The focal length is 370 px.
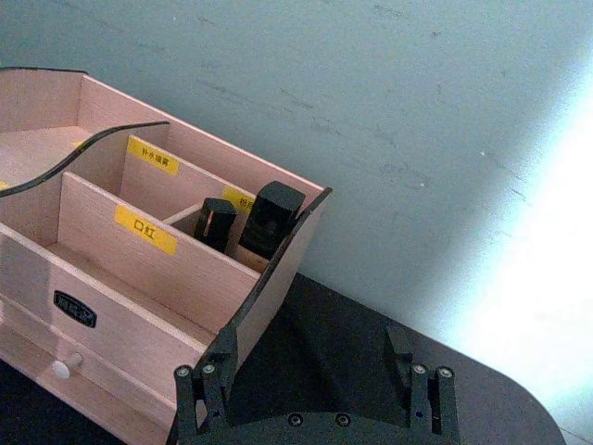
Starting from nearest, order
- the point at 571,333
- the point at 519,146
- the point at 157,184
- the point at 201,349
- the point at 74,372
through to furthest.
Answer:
the point at 201,349, the point at 74,372, the point at 157,184, the point at 519,146, the point at 571,333

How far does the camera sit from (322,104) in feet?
1.24

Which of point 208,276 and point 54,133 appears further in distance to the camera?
point 54,133

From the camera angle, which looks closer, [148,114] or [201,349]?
[201,349]

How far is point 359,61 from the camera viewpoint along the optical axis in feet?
1.16

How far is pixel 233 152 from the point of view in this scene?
32.5 centimetres

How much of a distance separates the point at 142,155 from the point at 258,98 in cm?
15.2

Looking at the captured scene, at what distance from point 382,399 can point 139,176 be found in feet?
0.93

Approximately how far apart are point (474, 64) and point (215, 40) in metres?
0.26

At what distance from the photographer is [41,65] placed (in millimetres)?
458

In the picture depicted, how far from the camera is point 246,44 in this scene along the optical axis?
377 mm

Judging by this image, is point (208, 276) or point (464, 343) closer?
point (208, 276)

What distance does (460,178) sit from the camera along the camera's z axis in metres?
0.37

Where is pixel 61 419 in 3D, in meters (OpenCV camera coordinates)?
(-0.139, 0.117, 0.215)

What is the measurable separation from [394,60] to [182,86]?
232mm

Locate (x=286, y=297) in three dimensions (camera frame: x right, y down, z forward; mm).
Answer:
(-8, 79, 389)

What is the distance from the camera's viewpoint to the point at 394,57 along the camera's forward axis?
34.3cm

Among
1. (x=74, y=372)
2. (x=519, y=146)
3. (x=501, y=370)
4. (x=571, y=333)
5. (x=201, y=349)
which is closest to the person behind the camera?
(x=201, y=349)

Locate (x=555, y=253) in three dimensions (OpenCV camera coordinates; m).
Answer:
(0.266, 0.031, 0.368)

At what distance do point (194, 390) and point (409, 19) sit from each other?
345 millimetres

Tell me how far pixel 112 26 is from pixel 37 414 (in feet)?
1.30

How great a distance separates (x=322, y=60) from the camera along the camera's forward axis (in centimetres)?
36.2

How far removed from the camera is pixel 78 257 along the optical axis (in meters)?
0.27
